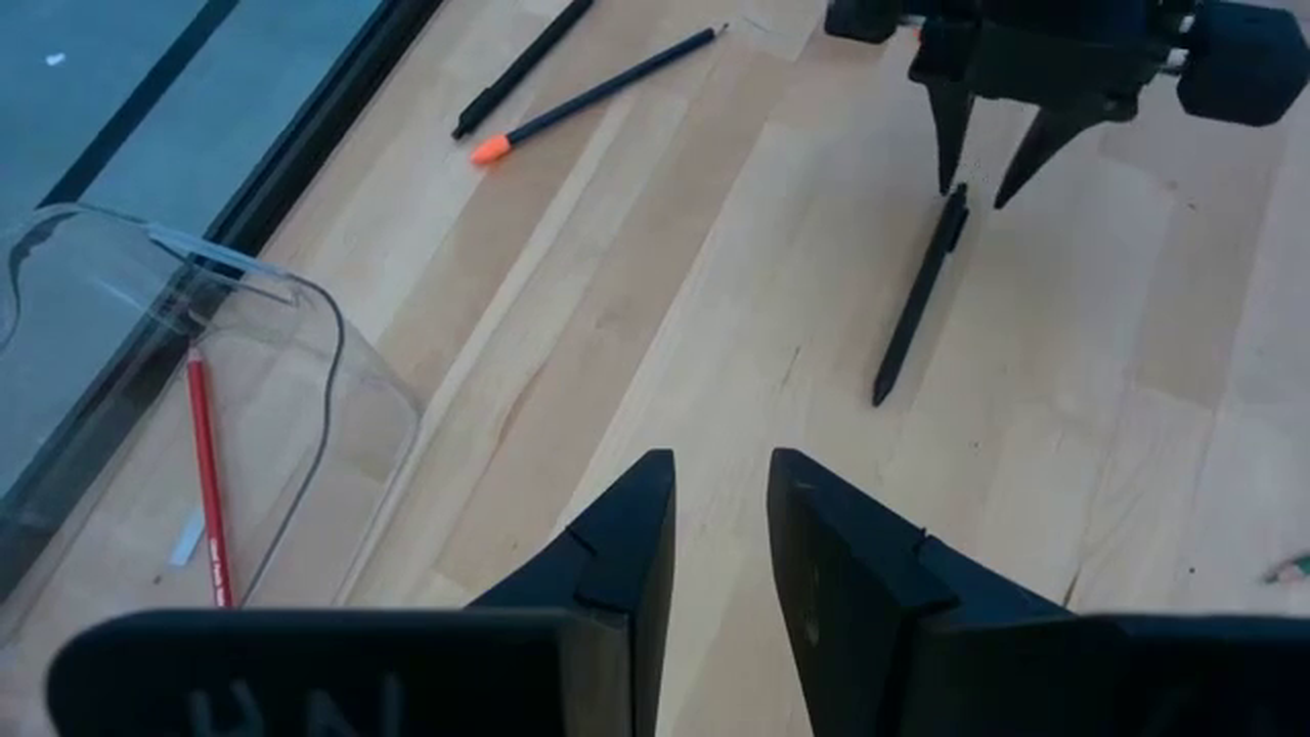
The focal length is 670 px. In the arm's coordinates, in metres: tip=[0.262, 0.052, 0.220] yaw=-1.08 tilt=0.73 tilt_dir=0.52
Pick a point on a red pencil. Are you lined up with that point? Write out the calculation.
Red pencil: at (197, 381)
Spot straight below the gripper: (694, 589)
Offset right in the picture ≈ -0.276 m
Offset up in the picture ≈ 0.109 m
Picture right, in the arm's axes = (cos(yaw), sin(yaw)) = (cos(-1.08), sin(-1.08)) = (0.471, -0.882)
Picture up, in the arm's axes = (-sin(yaw), cos(yaw)) = (0.882, 0.471)
Move = offset right * picture right + offset up * picture up = -0.276 * (0.471, -0.882) + 0.109 * (0.882, 0.471) = (-0.034, 0.295) m
Goal = tip + move = (0.262, 0.052) + (-0.034, 0.295) = (0.228, 0.347) m
Distance to move = sqrt((-0.034)^2 + 0.295^2) = 0.297 m
Lined up (within 0.02 m)? 0.297 >= 0.02, so no
